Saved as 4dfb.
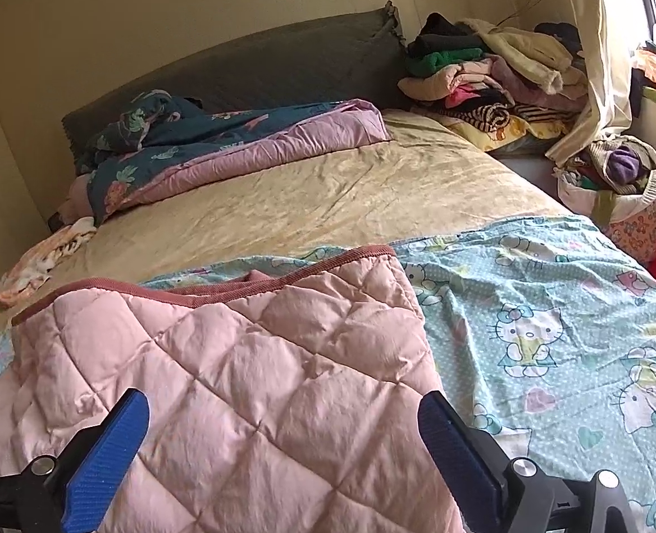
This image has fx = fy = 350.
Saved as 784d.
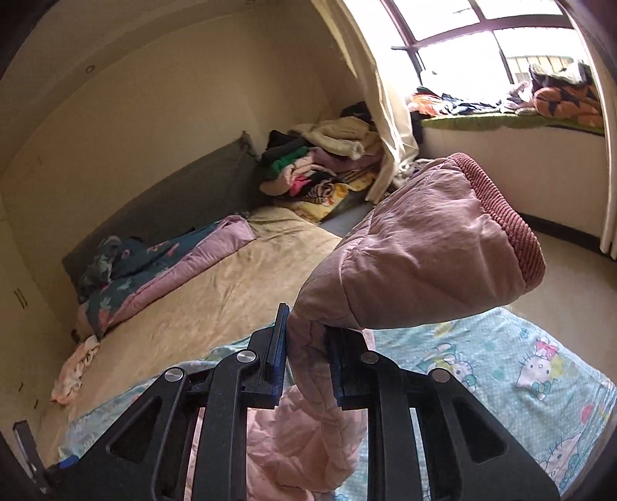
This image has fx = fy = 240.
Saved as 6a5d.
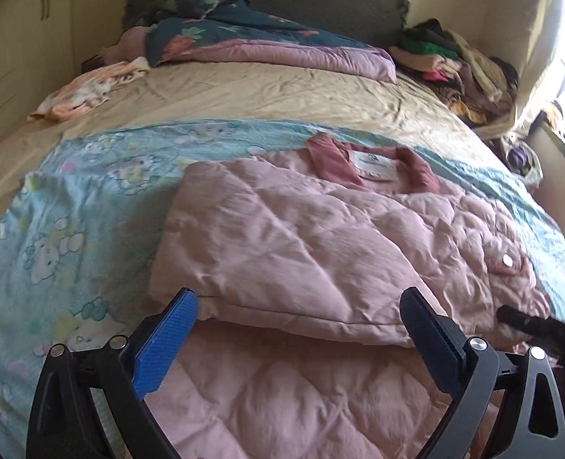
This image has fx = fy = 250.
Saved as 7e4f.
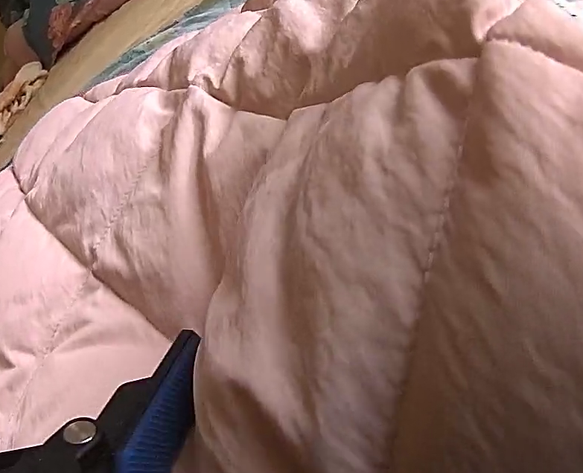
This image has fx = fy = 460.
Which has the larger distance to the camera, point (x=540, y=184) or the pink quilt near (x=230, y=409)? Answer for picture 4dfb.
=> point (x=540, y=184)
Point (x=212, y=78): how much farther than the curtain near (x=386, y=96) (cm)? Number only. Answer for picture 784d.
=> 45.1
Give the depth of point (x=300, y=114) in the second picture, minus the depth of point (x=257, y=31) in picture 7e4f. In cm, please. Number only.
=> 192.7
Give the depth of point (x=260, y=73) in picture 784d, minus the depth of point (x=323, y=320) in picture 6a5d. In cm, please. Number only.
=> 166.4
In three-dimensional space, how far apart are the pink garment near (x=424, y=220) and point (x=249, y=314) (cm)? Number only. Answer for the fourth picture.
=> 3.1
